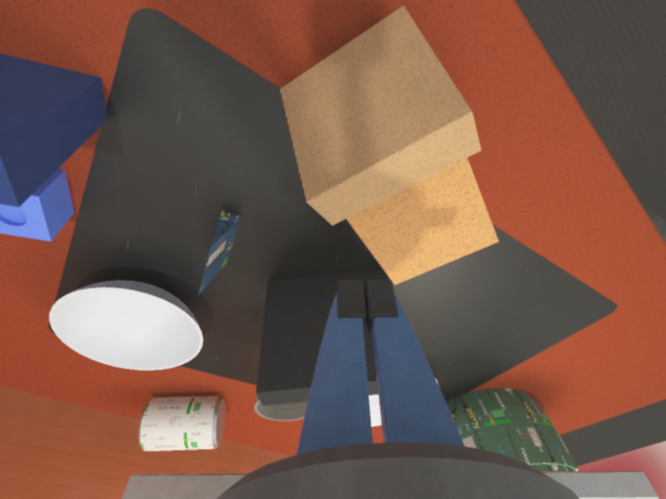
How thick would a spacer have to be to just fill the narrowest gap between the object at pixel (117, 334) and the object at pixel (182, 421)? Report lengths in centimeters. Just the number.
12.8
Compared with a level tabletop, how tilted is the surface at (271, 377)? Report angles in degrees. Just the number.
90
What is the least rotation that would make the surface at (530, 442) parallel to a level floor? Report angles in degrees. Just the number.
88
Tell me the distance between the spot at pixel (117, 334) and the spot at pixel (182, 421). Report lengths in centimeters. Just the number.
17.8
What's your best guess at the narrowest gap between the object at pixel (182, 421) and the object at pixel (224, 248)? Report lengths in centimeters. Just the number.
28.1
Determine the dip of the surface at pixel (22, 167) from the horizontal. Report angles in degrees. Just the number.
90
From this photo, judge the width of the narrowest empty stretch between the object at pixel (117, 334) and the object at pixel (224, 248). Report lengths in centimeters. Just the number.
4.2
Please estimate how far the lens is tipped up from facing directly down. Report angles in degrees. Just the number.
42
